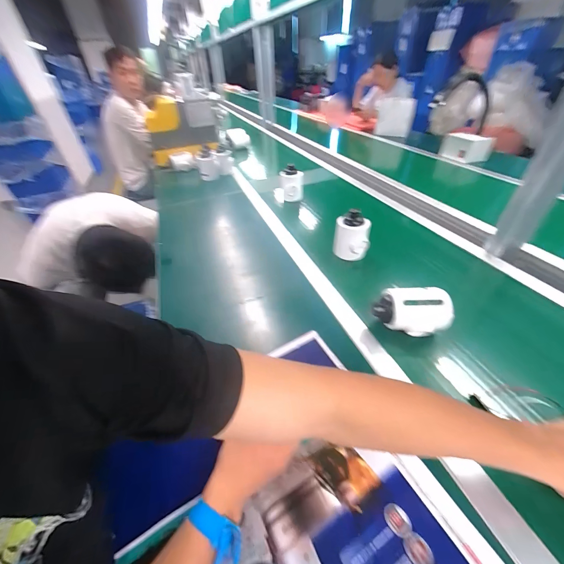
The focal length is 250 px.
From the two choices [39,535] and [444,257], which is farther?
[444,257]

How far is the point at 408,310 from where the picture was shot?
1.491ft

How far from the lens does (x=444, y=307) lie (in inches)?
17.42

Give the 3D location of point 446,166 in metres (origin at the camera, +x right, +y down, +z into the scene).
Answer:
(0.778, -0.544, 1.202)

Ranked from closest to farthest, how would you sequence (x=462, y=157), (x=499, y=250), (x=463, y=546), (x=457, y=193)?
(x=463, y=546)
(x=499, y=250)
(x=462, y=157)
(x=457, y=193)

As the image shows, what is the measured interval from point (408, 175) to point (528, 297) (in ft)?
4.119

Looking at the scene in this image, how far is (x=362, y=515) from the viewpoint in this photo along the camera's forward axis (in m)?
0.292

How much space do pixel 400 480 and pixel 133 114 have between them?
6.492 ft

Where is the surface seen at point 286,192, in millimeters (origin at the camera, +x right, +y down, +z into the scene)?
(16, -333, 944)

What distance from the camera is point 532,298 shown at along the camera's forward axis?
0.554 meters

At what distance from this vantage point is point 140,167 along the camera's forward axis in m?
1.687

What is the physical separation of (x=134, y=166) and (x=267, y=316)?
171.0cm

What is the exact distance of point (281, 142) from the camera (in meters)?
1.849

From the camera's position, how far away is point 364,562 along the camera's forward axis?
0.264m

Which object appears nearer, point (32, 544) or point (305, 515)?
point (32, 544)

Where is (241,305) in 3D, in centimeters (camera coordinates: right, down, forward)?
(-9.0, 5.3, 56.1)

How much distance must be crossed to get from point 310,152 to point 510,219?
124.0 cm

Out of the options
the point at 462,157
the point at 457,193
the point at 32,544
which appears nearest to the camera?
the point at 32,544

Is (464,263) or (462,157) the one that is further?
(462,157)

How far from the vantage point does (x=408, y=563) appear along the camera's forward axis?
26.2 centimetres

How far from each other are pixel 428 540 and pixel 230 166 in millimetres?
1331

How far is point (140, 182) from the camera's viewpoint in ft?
5.828

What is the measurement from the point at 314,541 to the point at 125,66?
6.657ft
